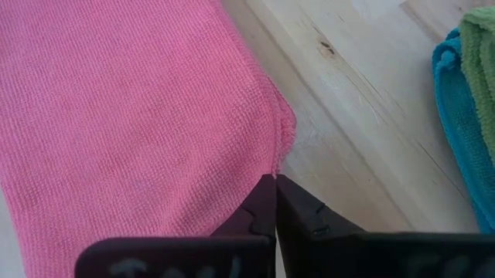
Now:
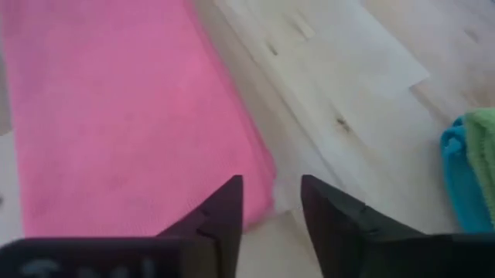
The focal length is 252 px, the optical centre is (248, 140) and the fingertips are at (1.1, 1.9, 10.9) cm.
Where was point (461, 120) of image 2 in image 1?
[455, 31]
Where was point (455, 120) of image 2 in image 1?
[449, 33]
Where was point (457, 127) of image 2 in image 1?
[450, 40]
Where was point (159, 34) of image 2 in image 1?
out of view
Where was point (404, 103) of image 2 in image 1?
[394, 21]
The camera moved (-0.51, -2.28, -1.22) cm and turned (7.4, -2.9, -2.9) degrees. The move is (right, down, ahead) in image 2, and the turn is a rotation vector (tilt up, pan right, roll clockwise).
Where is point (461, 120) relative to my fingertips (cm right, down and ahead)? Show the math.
Match in image 1: (455, 31)
Lens distortion: small
Without the rotation = (455, 31) rotated by (-7.4, 2.9, 2.9) degrees = (472, 75)
Parallax in y = 75 − 120 = -45 px
Pixels from centre = 75 − 140 = -65 px
Depth = (focal length × move down − pixels from centre × move ahead) ÷ parallax = (252 × (-2.28) − (-65) × (-1.22)) ÷ (-45) = (-574.56 − 79.3) ÷ (-45) = -653.86 ÷ (-45) = 14.5 cm
Right of the camera ≈ 12.4 cm
Down from the camera ≈ -1.2 cm
From the fingertips = (right, down, depth) − fingertips = (12.4, -1.2, 14.5) − (1.1, 1.9, 10.9) = (11.3, -3.1, 3.6) cm
Is that point where the fingertips would close? no
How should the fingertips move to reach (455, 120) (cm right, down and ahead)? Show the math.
Match in image 1: (449, 33)
Lens distortion: small
Without the rotation = (449, 33) rotated by (-7.4, 2.9, 2.9) degrees = (466, 76)
Parallax in y = 76 − 120 = -44 px
Pixels from centre = 76 − 140 = -64 px
Depth = (focal length × move down − pixels from centre × move ahead) ÷ parallax = (252 × (-2.28) − (-64) × (-1.22)) ÷ (-44) = (-574.56 − 78.08) ÷ (-44) = -652.64 ÷ (-44) = 14.8 cm
Right of the camera ≈ 12.4 cm
Down from the camera ≈ -1.2 cm
From the fingertips = (right, down, depth) − fingertips = (12.4, -1.2, 14.8) − (1.1, 1.9, 10.9) = (11.3, -3.1, 3.9) cm
Is that point where the fingertips would close? no
